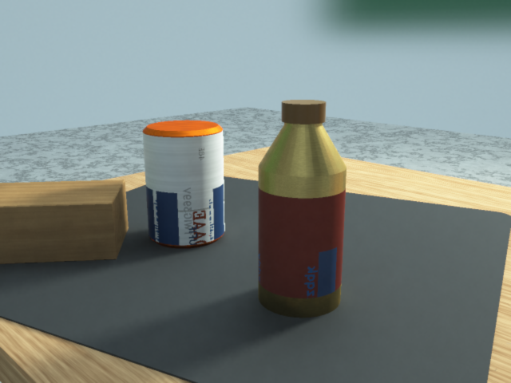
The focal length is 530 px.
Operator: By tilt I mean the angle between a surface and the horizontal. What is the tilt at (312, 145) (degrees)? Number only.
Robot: 58
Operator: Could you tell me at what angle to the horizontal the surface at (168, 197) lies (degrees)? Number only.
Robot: 90
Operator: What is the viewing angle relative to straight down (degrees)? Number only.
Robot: 74
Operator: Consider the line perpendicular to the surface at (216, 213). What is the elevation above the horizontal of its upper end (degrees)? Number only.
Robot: 0
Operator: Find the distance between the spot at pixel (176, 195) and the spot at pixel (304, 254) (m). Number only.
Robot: 0.161
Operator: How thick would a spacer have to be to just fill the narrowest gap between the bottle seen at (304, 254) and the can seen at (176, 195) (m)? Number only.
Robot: 0.097
